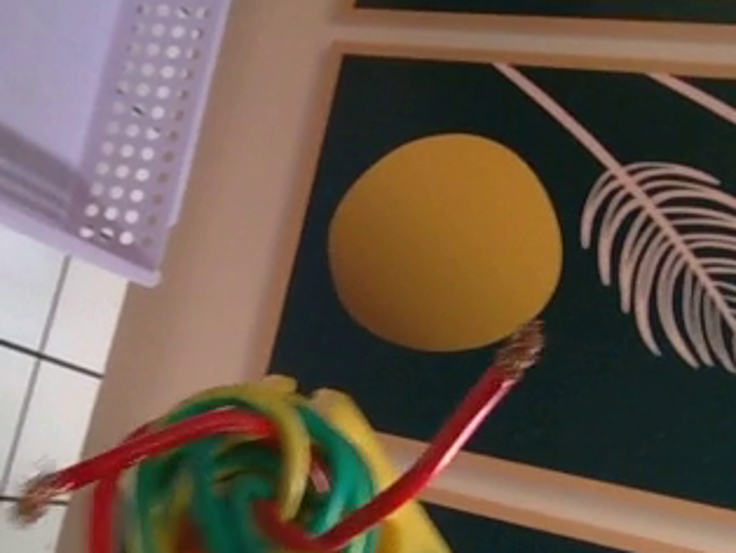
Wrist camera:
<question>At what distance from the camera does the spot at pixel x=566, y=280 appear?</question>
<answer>About 71.7 centimetres.</answer>
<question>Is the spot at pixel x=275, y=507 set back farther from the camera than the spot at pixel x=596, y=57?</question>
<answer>No.</answer>
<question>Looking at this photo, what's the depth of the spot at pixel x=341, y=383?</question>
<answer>About 73.1 centimetres.</answer>
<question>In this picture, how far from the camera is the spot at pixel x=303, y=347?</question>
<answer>About 74.4 centimetres.</answer>
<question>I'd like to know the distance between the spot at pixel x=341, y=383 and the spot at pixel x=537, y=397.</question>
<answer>About 14.7 centimetres.</answer>
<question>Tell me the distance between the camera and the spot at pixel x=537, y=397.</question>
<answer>About 69.9 centimetres.</answer>
